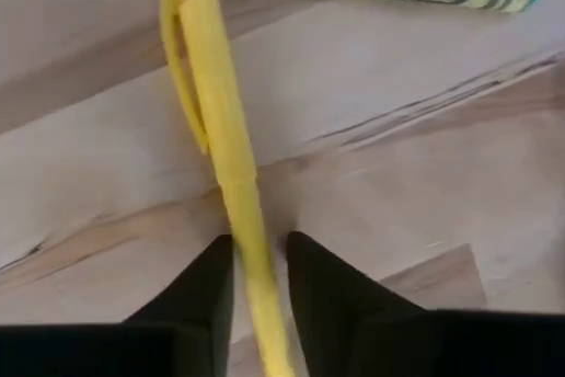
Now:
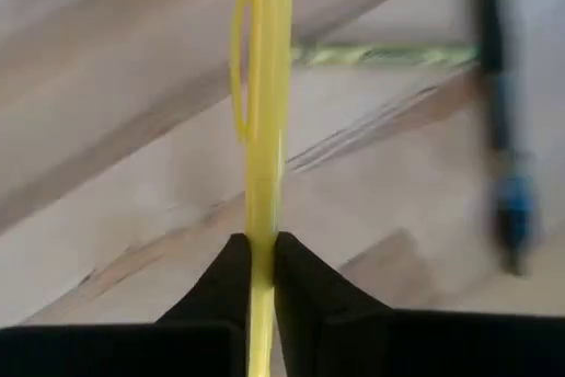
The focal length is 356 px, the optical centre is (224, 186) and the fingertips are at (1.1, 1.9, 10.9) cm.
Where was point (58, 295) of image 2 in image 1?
out of view
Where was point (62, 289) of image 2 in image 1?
[0, 261]
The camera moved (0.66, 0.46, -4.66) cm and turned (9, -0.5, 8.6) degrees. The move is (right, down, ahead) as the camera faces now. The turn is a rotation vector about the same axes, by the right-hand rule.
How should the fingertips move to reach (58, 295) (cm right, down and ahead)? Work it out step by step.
Same point in image 1: out of view, so can't triangulate
Estimated depth ≈ 14.6 cm
Right of the camera = (x − centre x) × depth / focal length = (58 − 224) × 14.6 / 356 = -6.8 cm
Down from the camera = (y − centre y) × depth / focal length = (295 − 186) × 14.6 / 356 = 4.5 cm
Offset = (right, down, depth) − fingertips = (-6.8, 4.5, 14.6) − (1.1, 1.9, 10.9) = (-7.9, 2.6, 3.7) cm
If I closed now, would that point be between the fingertips? no
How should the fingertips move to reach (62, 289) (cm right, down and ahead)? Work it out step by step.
Same point in image 1: (0, 261)
Lens distortion: small
With the camera's turn undone = (0, 261) rotated by (-9, 0.5, -8.6) degrees = (11, 356)
Parallax in y = 356 − 289 = 67 px
Pixels from centre = 356 − 186 = 170 px
Depth = (focal length × move down − pixels from centre × move ahead) / parallax = (356 × 0.46 − 170 × (-4.66)) / 67 = (163.76 − (-792.2)) / 67 = 955.96 / 67 = 14.3 cm
Right of the camera = (x − centre x) × depth / focal length = (62 − 224) × 14.3 / 356 = -6.5 cm
Down from the camera = (y − centre y) × depth / focal length = (289 − 186) × 14.3 / 356 = 4.1 cm
Offset = (right, down, depth) − fingertips = (-6.5, 4.1, 14.3) − (1.1, 1.9, 10.9) = (-7.6, 2.2, 3.4) cm
If I closed now, would that point be between the fingertips? no
